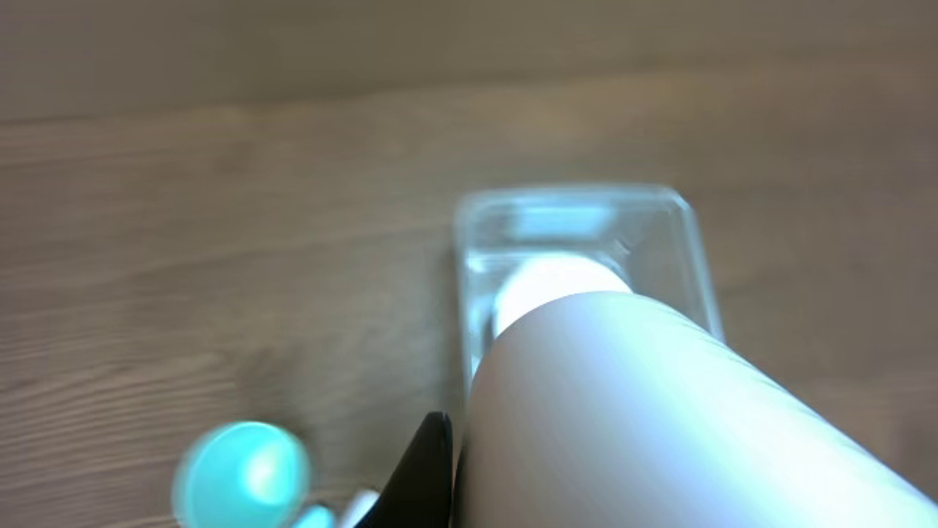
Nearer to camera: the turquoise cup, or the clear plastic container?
the turquoise cup
